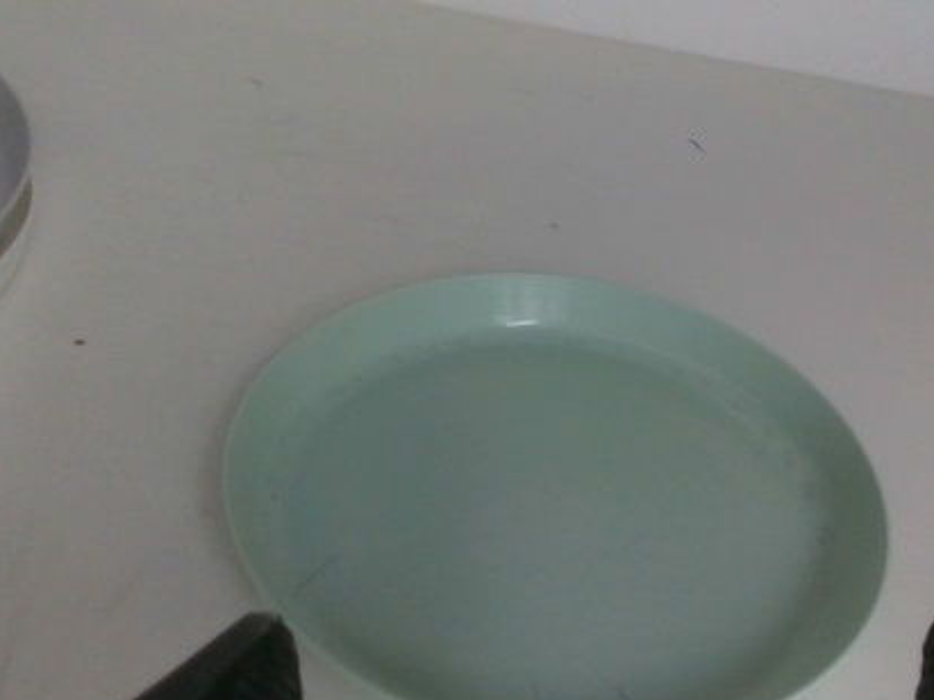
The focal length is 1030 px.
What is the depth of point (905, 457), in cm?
35.5
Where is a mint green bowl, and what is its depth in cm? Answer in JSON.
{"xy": [553, 489], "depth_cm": 31.6}
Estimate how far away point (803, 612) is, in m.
0.291
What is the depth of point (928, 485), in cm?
34.6
